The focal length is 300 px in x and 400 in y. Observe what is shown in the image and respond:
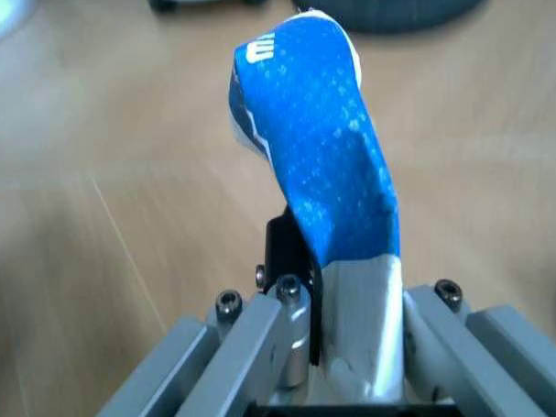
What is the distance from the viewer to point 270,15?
628mm

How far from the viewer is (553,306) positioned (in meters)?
0.286

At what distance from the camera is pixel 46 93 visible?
61.5 cm

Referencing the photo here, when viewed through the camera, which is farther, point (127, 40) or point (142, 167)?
point (127, 40)

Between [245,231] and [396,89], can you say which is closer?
[245,231]

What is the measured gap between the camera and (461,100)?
1.412 feet

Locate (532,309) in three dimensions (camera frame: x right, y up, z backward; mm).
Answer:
(255, -76, -288)

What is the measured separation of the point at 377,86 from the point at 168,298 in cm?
38.9

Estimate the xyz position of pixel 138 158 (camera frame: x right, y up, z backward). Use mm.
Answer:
(-225, 61, -479)

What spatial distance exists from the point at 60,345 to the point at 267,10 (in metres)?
0.579

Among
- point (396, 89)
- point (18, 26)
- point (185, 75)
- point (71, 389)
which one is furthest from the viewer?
point (18, 26)

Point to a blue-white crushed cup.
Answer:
(311, 140)

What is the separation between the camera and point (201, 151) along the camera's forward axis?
0.463m

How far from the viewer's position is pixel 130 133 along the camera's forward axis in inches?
20.19

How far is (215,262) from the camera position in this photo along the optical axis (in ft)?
1.209

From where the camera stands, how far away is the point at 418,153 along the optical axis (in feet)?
1.304

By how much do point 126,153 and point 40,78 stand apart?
353 millimetres

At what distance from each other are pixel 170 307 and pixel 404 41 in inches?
19.54
